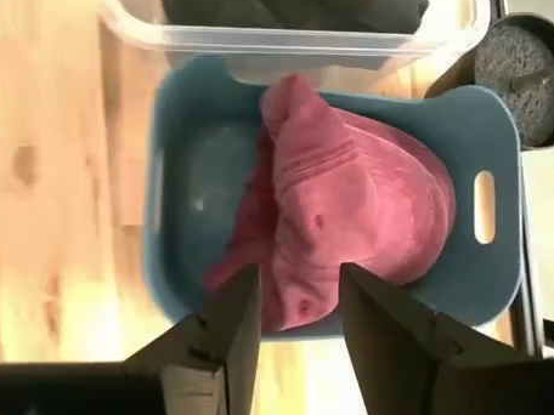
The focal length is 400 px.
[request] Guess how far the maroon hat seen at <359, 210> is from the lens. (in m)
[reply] 0.258 meters
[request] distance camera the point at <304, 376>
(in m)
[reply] 0.376 meters
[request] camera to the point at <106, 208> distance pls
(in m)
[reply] 0.340 meters
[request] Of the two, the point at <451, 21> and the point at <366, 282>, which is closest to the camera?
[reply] the point at <366, 282>
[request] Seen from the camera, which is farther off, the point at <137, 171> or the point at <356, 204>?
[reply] the point at <137, 171>
